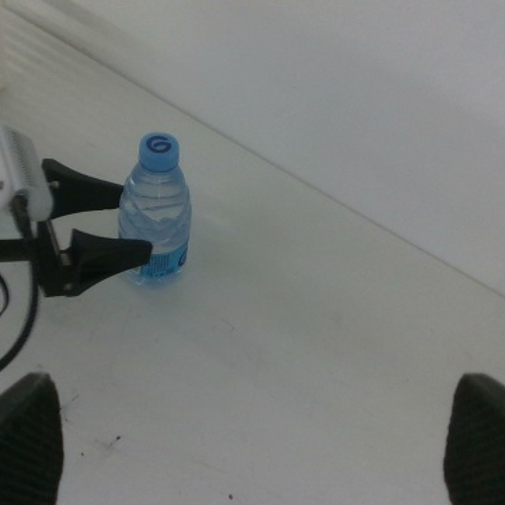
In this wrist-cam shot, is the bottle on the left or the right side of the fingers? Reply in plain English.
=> Left!
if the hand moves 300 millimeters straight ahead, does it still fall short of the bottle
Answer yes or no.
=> Yes.
